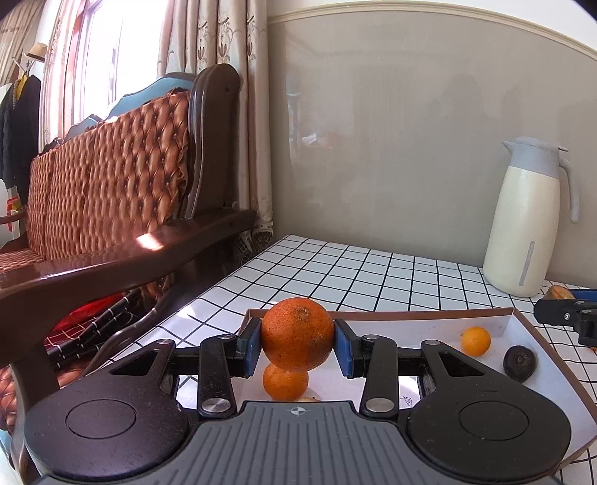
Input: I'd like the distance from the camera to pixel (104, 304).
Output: 49.3 cm.
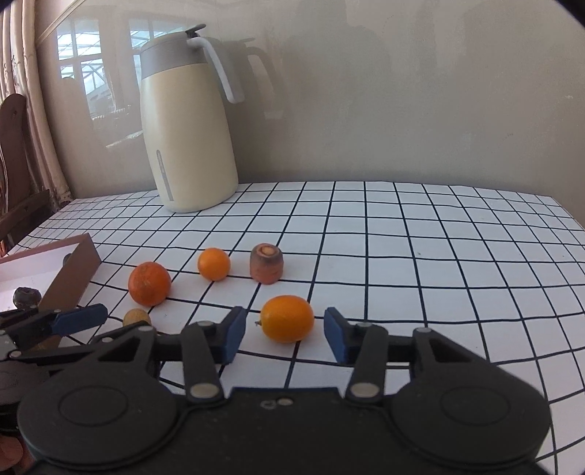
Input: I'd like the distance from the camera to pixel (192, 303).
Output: 23.4 cm.
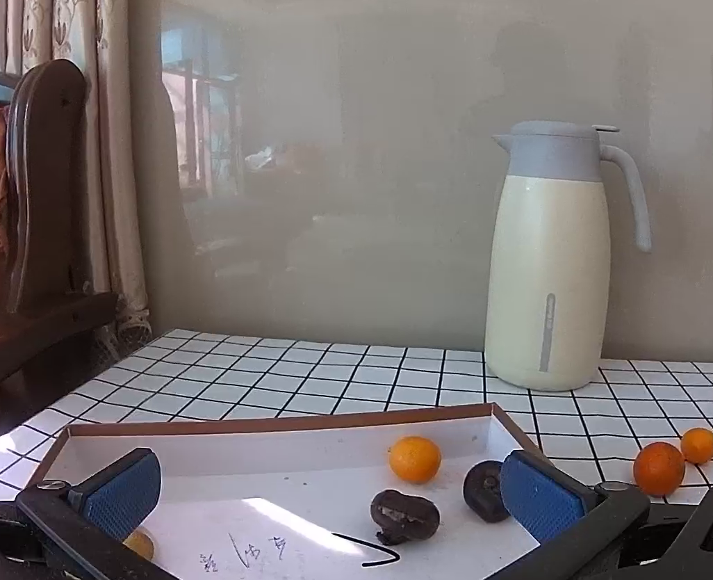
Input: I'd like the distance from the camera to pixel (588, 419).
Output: 44.7 cm.
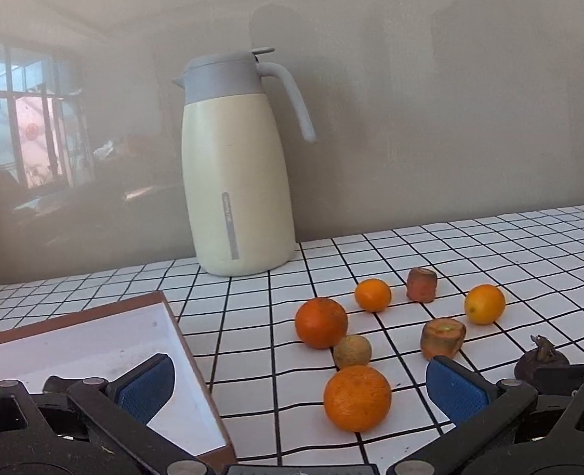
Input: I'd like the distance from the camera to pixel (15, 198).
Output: 56.1 cm.
